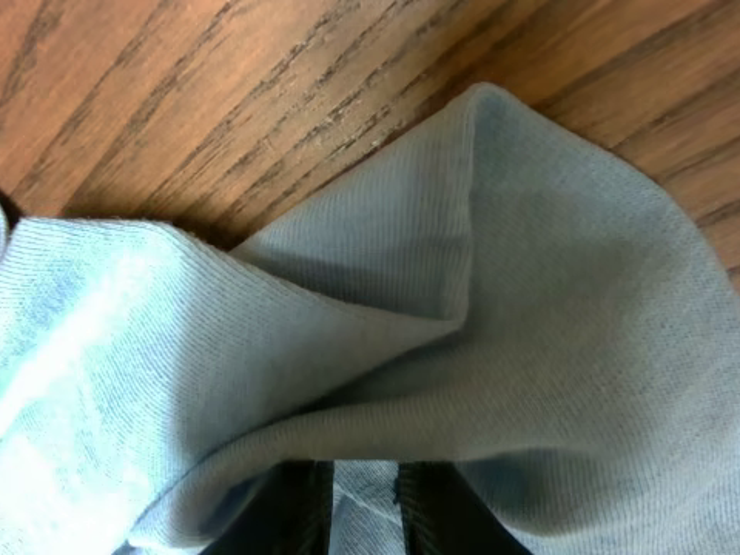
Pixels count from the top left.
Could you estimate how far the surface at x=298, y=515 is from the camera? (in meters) 0.063 meters or so.
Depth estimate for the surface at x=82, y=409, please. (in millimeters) Maybe 92 millimeters.
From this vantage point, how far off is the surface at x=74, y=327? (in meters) Around 0.087 meters.
